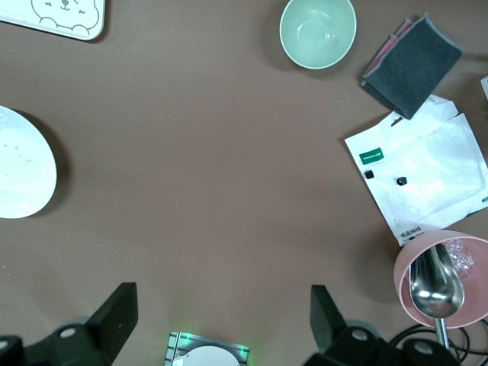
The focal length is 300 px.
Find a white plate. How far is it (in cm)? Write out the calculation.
Position in the image: (27, 165)
Edges: (28, 120), (28, 215)
Apparent size = 215 - 120 = 95 px
Actual size ≈ 18.7 cm
Depth = focal length · actual size / apparent size = 300 · 18.7 / 95 = 59.1 cm
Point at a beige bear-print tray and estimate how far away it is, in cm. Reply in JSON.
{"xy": [77, 19], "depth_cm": 51.1}
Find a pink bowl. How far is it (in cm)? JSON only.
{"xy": [473, 310], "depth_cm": 57.8}
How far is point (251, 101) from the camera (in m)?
0.545
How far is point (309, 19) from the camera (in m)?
0.491
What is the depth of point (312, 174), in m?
0.581
